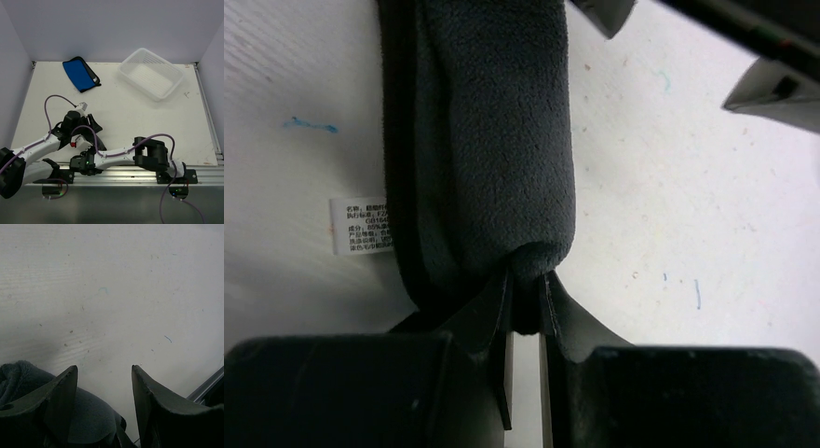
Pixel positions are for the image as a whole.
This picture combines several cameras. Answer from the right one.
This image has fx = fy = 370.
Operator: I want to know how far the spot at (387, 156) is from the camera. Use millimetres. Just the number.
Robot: 135
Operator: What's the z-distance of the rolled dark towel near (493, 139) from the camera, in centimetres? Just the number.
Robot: 12.1
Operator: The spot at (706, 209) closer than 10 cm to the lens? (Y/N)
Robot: N.
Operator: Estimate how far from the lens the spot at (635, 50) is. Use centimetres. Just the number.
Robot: 20.9
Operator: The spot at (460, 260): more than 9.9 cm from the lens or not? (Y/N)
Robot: Y.
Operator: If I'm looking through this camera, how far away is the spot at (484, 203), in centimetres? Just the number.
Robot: 12.3
